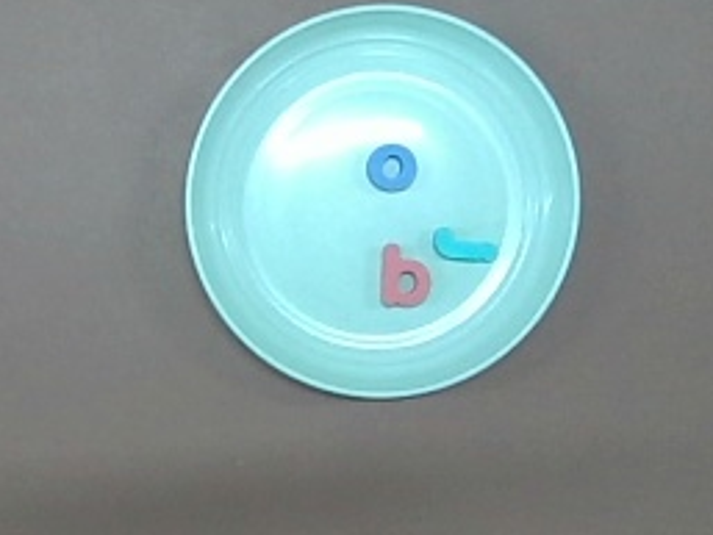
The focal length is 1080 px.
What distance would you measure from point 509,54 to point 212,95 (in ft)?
0.497

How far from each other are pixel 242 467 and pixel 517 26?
0.272m

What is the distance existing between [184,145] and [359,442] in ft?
0.597

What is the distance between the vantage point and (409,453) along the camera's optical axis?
22.72 inches

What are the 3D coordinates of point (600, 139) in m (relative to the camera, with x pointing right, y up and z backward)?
(0.125, 0.066, -0.585)

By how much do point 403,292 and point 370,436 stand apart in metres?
0.079

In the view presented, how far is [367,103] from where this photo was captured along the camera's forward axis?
1.845 ft

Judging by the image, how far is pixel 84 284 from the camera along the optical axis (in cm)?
55.7

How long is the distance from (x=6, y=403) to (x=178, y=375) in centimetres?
9.4

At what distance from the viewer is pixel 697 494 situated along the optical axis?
594 mm

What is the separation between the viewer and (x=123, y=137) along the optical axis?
558 mm

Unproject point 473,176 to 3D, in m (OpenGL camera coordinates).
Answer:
(0.058, 0.047, -0.569)

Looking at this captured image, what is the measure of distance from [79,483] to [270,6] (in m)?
0.272

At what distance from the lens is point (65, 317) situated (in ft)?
1.826

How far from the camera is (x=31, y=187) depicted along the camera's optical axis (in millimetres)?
554

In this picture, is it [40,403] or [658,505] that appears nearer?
[40,403]

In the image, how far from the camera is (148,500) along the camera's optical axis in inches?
22.15

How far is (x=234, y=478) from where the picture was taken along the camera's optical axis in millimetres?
567

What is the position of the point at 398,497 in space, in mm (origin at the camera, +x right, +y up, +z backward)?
(21, -123, -577)

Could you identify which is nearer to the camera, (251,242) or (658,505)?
(251,242)
